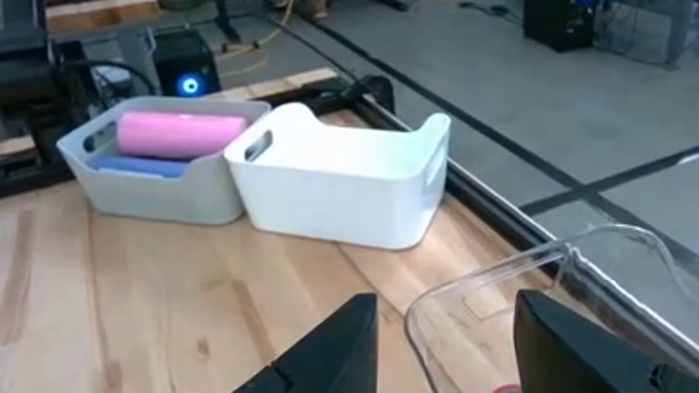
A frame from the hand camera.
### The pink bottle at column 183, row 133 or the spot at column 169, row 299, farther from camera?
pink bottle at column 183, row 133

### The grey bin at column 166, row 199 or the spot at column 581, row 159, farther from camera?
spot at column 581, row 159

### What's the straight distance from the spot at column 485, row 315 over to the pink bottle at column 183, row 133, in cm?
38.6

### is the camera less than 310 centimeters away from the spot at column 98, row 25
Yes.

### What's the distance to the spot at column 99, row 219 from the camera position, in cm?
63.3

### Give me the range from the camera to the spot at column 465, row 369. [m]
0.394

